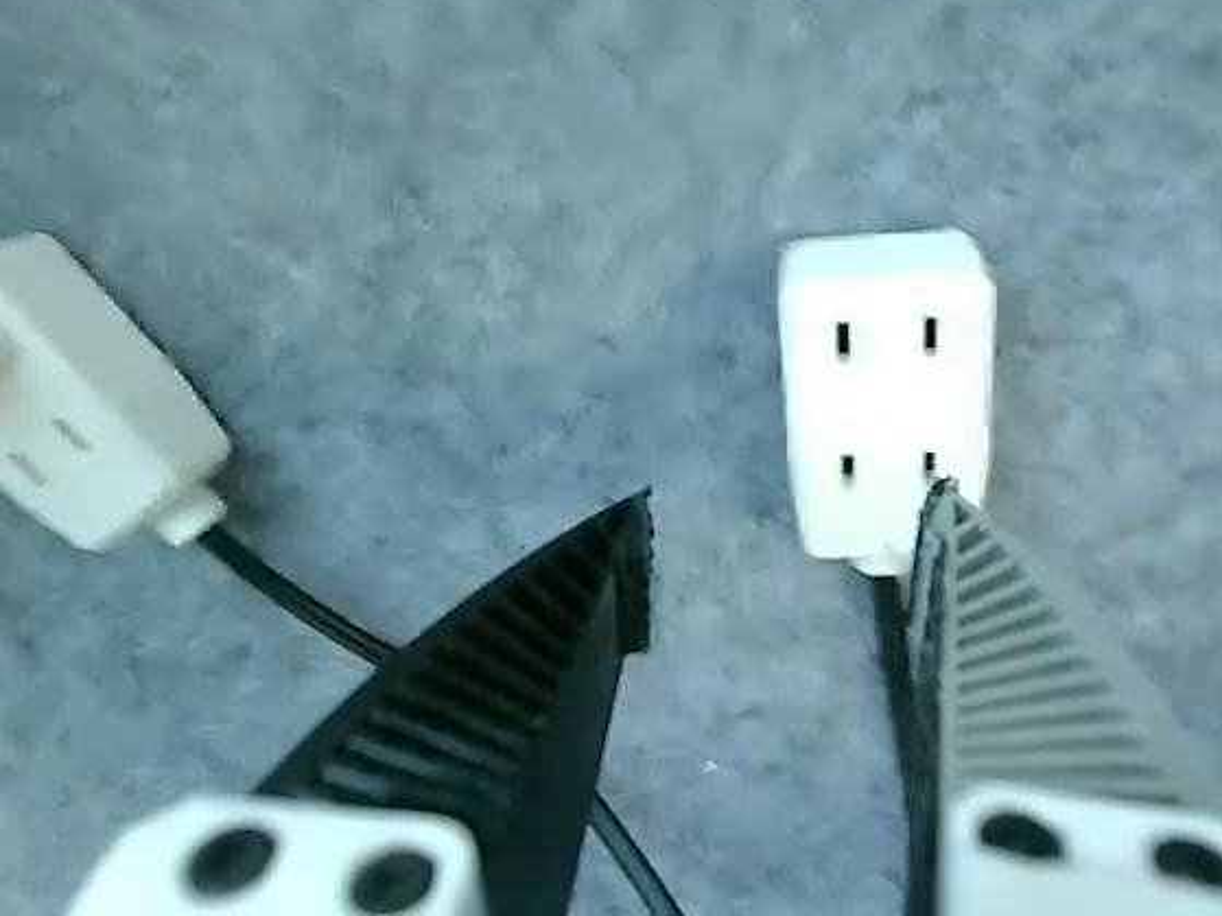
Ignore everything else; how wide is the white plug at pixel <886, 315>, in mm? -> Around 32 mm, I'd say.
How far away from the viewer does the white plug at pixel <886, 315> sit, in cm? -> The camera is 15 cm from the white plug at pixel <886, 315>.
